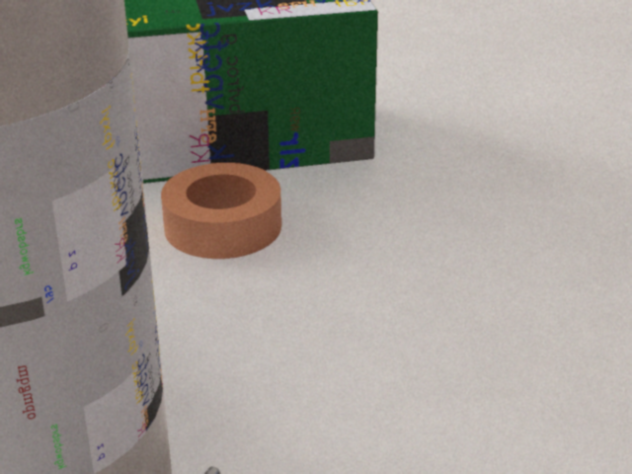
i need the depth for the box at (252, 82) -> 20.8in
quick q: the surface at (168, 457) under 20in from the cam? Return a boolean. -> true
Which is the more faraway one, the surface at (351, 465) or the surface at (12, 290)? -> the surface at (351, 465)
Tell me how far it is between the surface at (168, 457) and the box at (252, 82). -> 8.7in
Which would the camera see as farther away: the surface at (412, 292) or the surface at (297, 175)? -> the surface at (297, 175)
i need the depth for the surface at (188, 74) -> 20.5in
the depth at the surface at (181, 179)? -> 20.1in
In the actual world, the surface at (412, 292) is how far from the surface at (188, 74)? -> 6.0in
